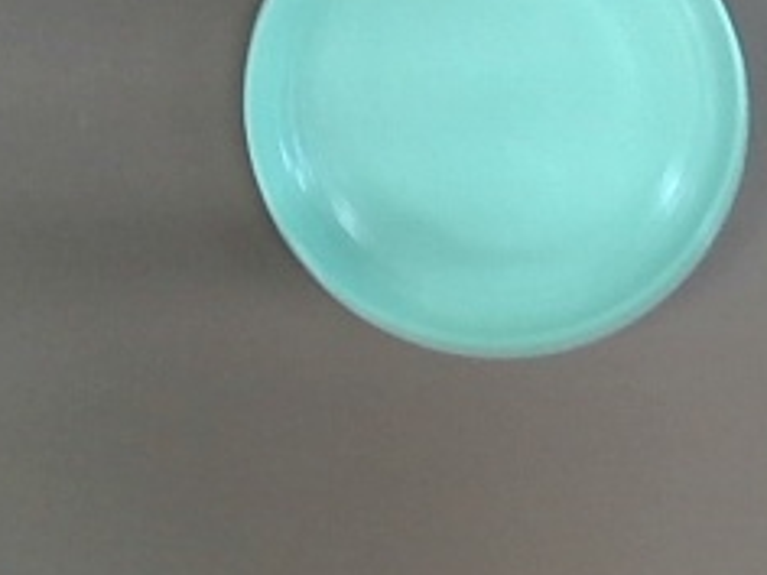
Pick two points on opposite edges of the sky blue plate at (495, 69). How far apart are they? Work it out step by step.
True span: about 19.8 cm
Edge pixels: (245, 107), (745, 107)
Span in the image = 745 - 245 = 500 px
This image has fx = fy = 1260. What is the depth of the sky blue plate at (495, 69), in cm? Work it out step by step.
Distance from the camera = focal length * true span / span in the image = 1260 * 19.8 / 500 = 49.9 cm
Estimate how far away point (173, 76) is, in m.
0.520
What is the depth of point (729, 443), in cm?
55.7
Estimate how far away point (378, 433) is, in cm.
56.1
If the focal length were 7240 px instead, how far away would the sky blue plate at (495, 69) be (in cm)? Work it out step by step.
Distance from the camera = focal length * true span / span in the image = 7240 * 19.8 / 500 = 286.7 cm
